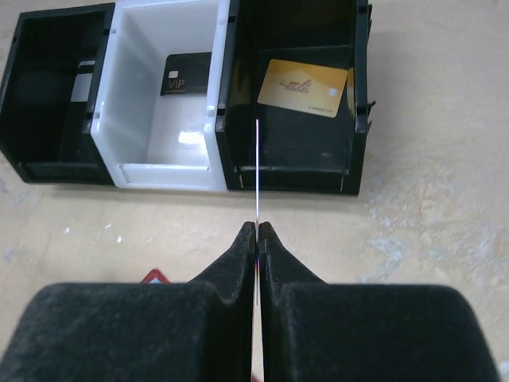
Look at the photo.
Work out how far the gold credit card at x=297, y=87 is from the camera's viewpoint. approx. 13.0 in
